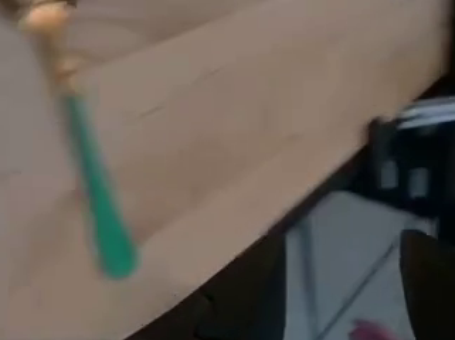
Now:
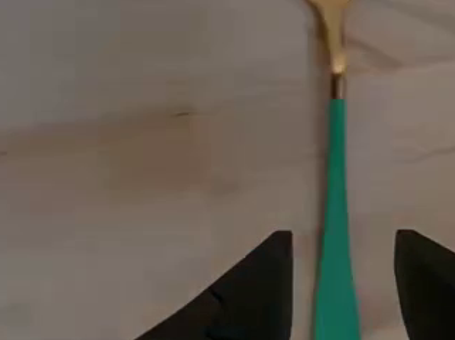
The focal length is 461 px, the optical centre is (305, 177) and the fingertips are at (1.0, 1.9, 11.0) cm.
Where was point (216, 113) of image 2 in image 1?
out of view
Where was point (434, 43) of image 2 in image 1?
[127, 41]
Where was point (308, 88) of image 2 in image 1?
[44, 92]
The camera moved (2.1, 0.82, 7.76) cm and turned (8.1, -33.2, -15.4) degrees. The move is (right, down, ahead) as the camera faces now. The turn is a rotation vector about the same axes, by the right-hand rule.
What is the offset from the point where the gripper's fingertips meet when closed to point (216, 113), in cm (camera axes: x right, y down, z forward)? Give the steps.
Same point in image 1: out of view, so can't triangulate
Depth by eye ≈ 12.5 cm
Right of the camera = (x - centre x) · depth / focal length = (216 - 305) · 12.5 / 461 = -2.4 cm
Down from the camera = (y - centre y) · depth / focal length = (113 - 177) · 12.5 / 461 = -1.7 cm
From the fingertips = (right, down, depth) - fingertips = (-2.4, -1.7, 12.5) - (1.0, 1.9, 11.0) = (-3.4, -3.6, 1.5) cm
Between the fingers? no
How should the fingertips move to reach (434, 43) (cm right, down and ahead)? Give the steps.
Same point in image 1: (127, 41)
Lens distortion: small
With the camera's turn undone = (127, 41) rotated by (-8.1, 33.2, 15.4) degrees = (434, 109)
Disparity in y = 109 - 43 = 66 px
Pixels from centre = 109 - 177 = -68 px
Depth = (focal length · move down - pixels from centre · move ahead) / disparity = (461 · 0.82 - (-68) · 7.76) / 66 = (378.02 - (-527.68)) / 66 = 905.7 / 66 = 13.7 cm
Right of the camera = (x - centre x) · depth / focal length = (434 - 305) · 13.7 / 461 = 3.8 cm
Down from the camera = (y - centre y) · depth / focal length = (43 - 177) · 13.7 / 461 = -4.0 cm
From the fingertips = (right, down, depth) - fingertips = (3.8, -4.0, 13.7) - (1.0, 1.9, 11.0) = (2.8, -5.9, 2.7) cm
Between the fingers? no
